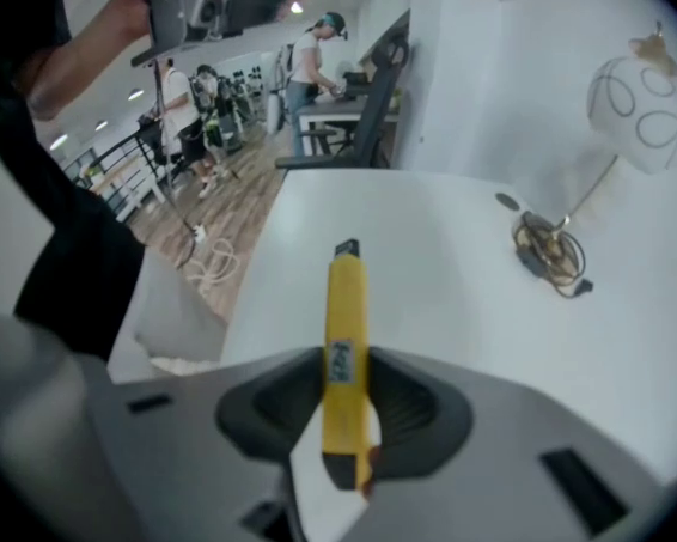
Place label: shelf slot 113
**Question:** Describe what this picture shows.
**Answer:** A gripper holds a yellow utility knife above a white table with a lamp on it, while people stand in the room behind.

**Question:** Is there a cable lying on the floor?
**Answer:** Yes, there is.

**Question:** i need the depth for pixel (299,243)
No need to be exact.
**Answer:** roughly 10 inches

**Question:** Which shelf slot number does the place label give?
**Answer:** Slot 113

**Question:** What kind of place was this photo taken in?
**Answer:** It was taken indoors, in a bright room with white walls and a wood-look floor.

